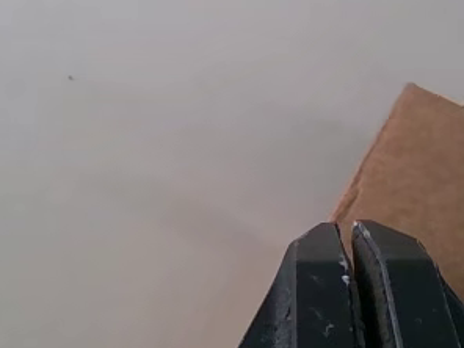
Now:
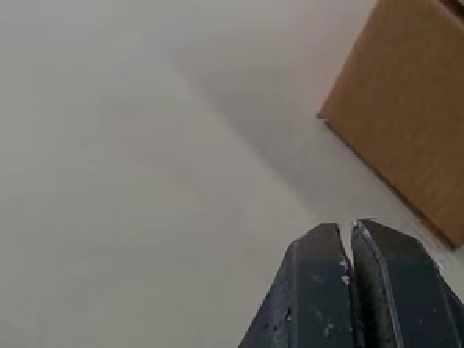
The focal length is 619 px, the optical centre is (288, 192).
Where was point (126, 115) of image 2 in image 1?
out of view
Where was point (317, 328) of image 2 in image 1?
on the gripper
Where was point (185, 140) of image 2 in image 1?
out of view
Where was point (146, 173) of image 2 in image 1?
out of view
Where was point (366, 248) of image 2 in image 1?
on the gripper
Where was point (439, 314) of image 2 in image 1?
on the gripper
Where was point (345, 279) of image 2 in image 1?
on the gripper
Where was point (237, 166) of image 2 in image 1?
out of view
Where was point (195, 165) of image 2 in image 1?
out of view
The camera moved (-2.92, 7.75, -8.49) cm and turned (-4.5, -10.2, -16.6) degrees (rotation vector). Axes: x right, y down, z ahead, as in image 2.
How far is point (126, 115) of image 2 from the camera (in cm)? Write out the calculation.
Same point in image 1: out of view, so can't triangulate
Depth by eye ≈ 17.5 cm
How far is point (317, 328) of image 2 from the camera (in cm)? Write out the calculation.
Same point in image 1: it moves with the camera, so can't triangulate
Depth by eye ≈ 6.7 cm
